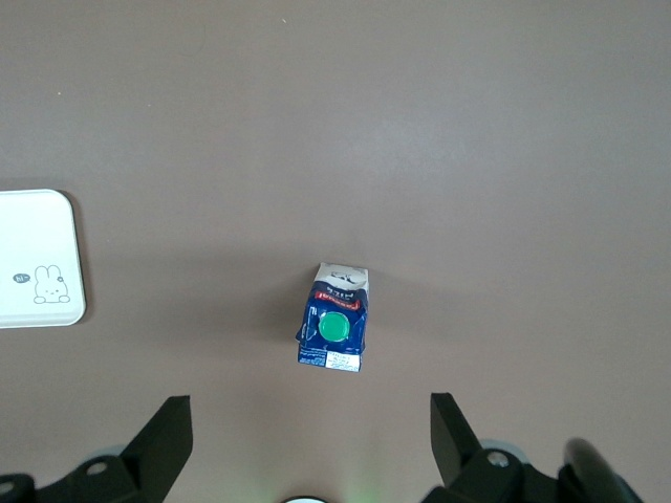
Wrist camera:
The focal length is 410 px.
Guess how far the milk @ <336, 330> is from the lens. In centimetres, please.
44 centimetres.
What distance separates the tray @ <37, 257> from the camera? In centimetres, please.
65 centimetres.
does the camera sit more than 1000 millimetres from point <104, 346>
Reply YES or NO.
NO.
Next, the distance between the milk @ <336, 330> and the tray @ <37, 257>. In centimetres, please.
53 centimetres.
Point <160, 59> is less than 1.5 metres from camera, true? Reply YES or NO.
YES.
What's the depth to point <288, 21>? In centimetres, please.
59 centimetres.
